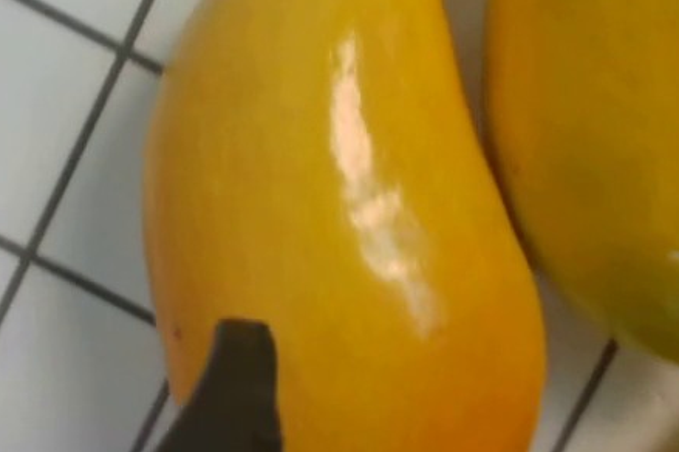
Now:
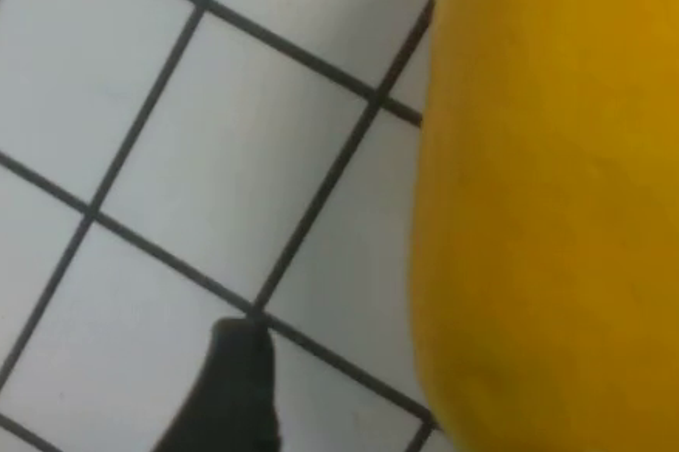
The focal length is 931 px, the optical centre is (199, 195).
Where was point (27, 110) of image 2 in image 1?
out of view
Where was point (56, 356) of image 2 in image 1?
[91, 191]
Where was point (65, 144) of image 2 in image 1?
out of view
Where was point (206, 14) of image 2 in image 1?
out of view
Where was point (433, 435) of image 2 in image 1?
hidden
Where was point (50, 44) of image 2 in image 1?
out of view
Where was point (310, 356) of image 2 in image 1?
hidden
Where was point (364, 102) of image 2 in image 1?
out of view
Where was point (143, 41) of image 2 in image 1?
out of view
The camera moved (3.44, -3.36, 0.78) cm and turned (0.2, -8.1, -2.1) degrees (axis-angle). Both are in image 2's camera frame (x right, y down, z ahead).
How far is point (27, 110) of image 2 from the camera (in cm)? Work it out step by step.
Same point in image 1: out of view, so can't triangulate
Estimated depth ≈ 18.9 cm
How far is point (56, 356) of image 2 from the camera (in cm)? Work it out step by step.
Same point in image 1: (91, 191)
Lens distortion: small
With the camera's turn undone = (91, 191) rotated by (-0.2, 8.1, 2.1) degrees = (223, 193)
Parallax in x = 223 − 56 = 167 px
Pixels from centre = 223 − 199 = 24 px
Depth = (focal length × move right − pixels from centre × move ahead) ÷ parallax = (931 × 3.44 − 24 × 0.78) ÷ 167 = (3202.64 − 18.72) ÷ 167 = 3183.92 ÷ 167 = 19.1 cm
